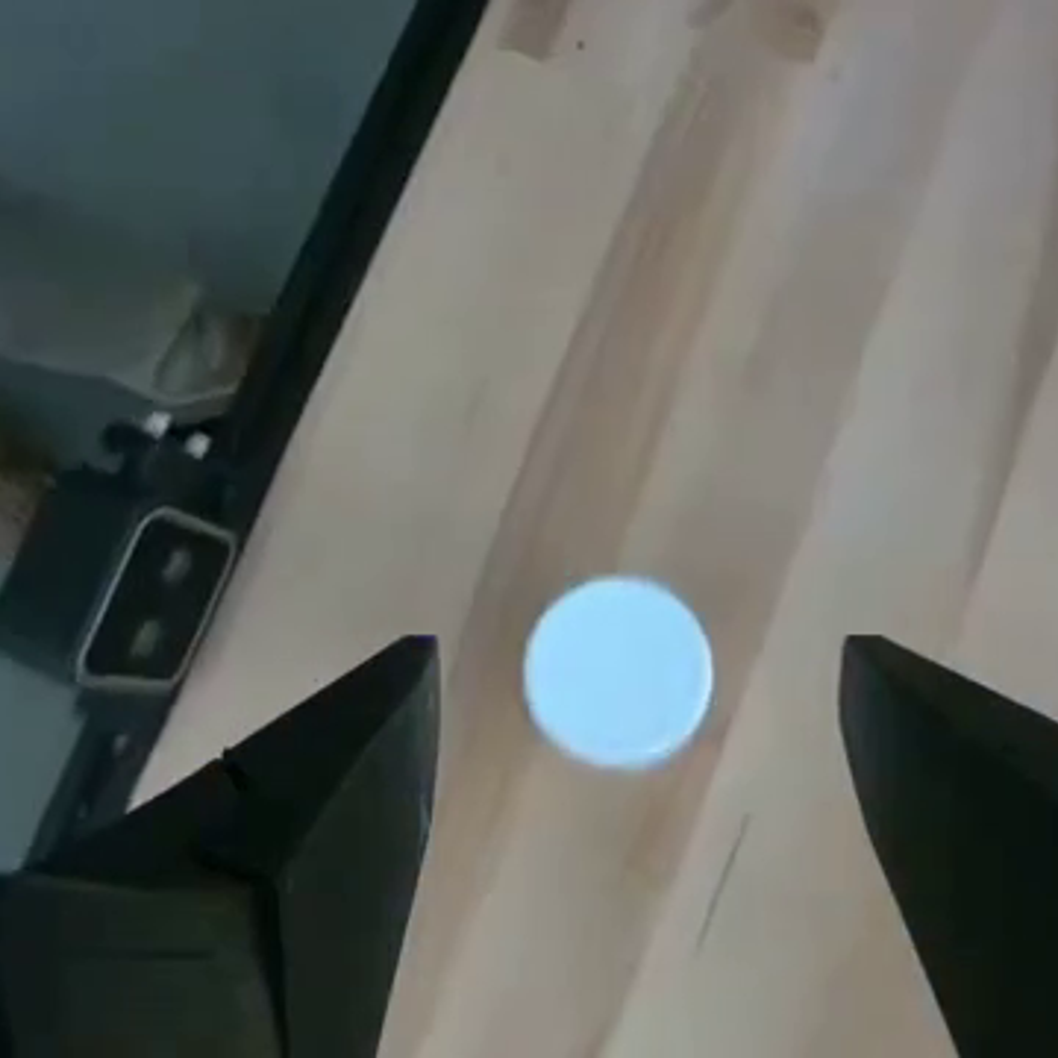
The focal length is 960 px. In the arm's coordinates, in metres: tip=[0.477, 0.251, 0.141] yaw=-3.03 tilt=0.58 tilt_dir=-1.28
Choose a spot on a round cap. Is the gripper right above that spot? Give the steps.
Round cap: pixel (618, 656)
Going straight down, the gripper lands at: (670, 707)
Offset right in the picture ~ -0.009 m
Offset up in the picture ~ 0.009 m
Picture right, in the arm's axes = (cos(yaw), sin(yaw)) = (cos(-3.03), sin(-3.03)) = (-0.994, -0.111)
Picture up, in the arm's axes = (-sin(yaw), cos(yaw)) = (0.111, -0.994)
Move = offset right * picture right + offset up * picture up = -0.009 * (-0.994, -0.111) + 0.009 * (0.111, -0.994) = (0.010, -0.008) m
Target = tip + move = (0.477, 0.251) + (0.010, -0.008) = (0.487, 0.243) m
Distance to move = sqrt(0.010**2 + (-0.008)**2) = 0.013 m
Lined up (within 0.02 m)? 0.013 < 0.02, so yes
